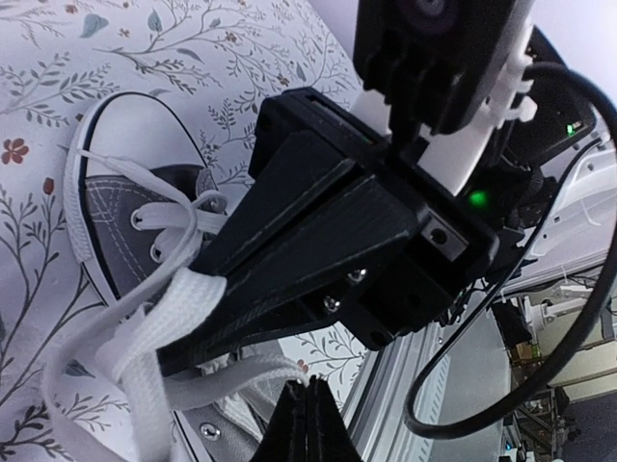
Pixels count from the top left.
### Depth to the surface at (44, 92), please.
approximately 14.1 centimeters

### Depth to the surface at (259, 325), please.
approximately 10.1 centimeters

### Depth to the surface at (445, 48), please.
approximately 5.7 centimeters

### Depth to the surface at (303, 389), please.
approximately 8.5 centimeters

